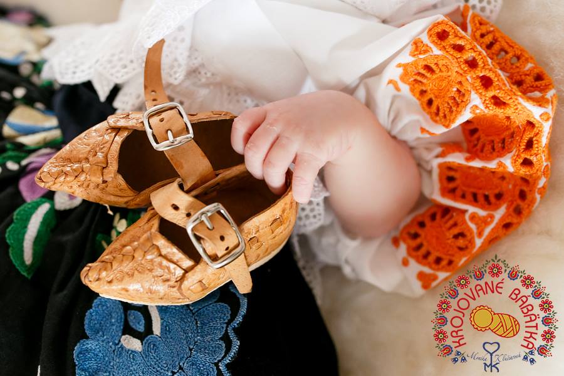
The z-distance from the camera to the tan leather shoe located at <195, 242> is 27.5 centimetres.
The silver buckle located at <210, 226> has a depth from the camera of 27.7 centimetres.
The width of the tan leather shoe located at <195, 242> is 5.2 centimetres.
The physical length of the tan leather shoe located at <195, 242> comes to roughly 10.1 centimetres.
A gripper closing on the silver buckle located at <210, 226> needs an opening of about 2.1 centimetres.
